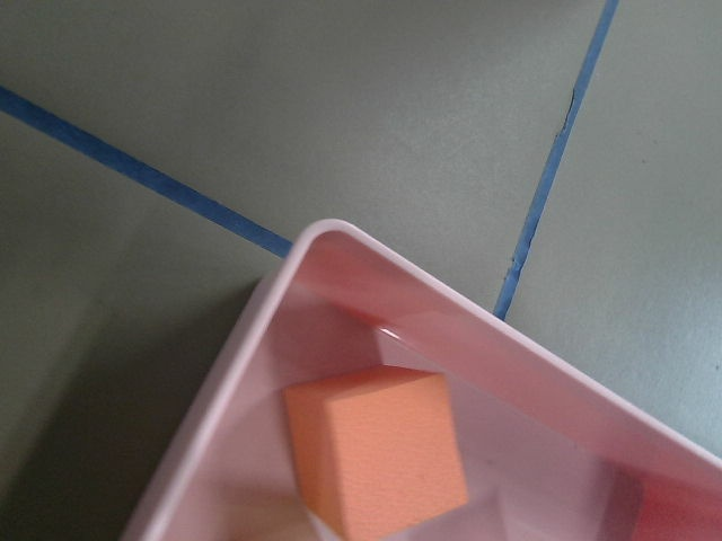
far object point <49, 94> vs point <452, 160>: point <452, 160>
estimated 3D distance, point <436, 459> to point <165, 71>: 23 cm
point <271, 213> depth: 28 cm
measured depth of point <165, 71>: 27 cm
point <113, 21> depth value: 26 cm
